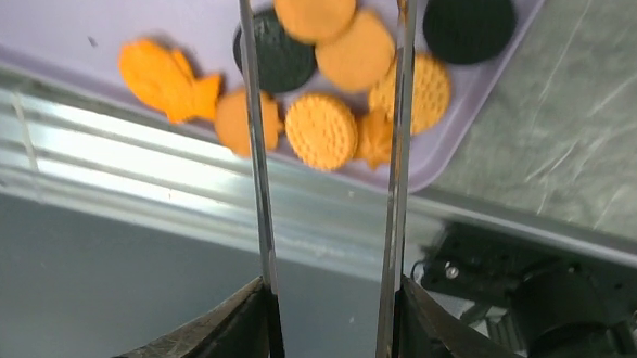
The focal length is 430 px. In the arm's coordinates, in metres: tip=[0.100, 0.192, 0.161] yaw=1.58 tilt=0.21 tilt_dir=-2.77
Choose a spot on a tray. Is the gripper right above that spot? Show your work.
Tray: at (62, 27)
Spot straight below the gripper: (358, 129)
Error right in the image ≈ -0.171 m
Error up in the image ≈ 0.050 m
Image right, in the arm's axes = (cos(yaw), sin(yaw)) = (cos(1.58), sin(1.58)) = (-0.009, 1.000)
Image up, in the arm's axes = (-sin(yaw), cos(yaw)) = (-1.000, -0.009)
Move = error right × image right + error up × image up = -0.171 × (-0.009, 1.000) + 0.050 × (-1.000, -0.009) = (-0.048, -0.171) m
Goal = tip + move = (0.100, 0.192) + (-0.048, -0.171) = (0.052, 0.021) m
Distance to move = √((-0.048)² + (-0.171)²) = 0.178 m
Lined up (within 0.02 m)? 0.178 ≥ 0.02, so no
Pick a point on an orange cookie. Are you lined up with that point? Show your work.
Orange cookie: at (354, 60)
Spot straight below the gripper: (358, 129)
Error right in the image ≈ -0.003 m
Error up in the image ≈ 0.037 m
Image right, in the arm's axes = (cos(yaw), sin(yaw)) = (cos(1.58), sin(1.58)) = (-0.009, 1.000)
Image up, in the arm's axes = (-sin(yaw), cos(yaw)) = (-1.000, -0.009)
Move = error right × image right + error up × image up = -0.003 × (-0.009, 1.000) + 0.037 × (-1.000, -0.009) = (-0.037, -0.003) m
Goal = tip + move = (0.100, 0.192) + (-0.037, -0.003) = (0.063, 0.189) m
Distance to move = √((-0.037)² + (-0.003)²) = 0.037 m
Lined up (within 0.02 m)? 0.037 ≥ 0.02, so no
